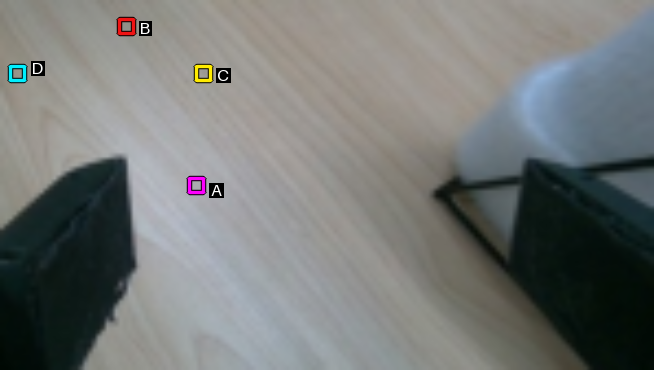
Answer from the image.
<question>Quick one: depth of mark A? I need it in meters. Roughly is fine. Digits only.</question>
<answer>0.21</answer>
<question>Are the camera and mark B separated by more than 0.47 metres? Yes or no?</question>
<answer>no</answer>
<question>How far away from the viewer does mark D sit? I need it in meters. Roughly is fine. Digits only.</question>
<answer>0.23</answer>
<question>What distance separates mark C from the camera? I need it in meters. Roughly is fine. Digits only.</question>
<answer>0.25</answer>
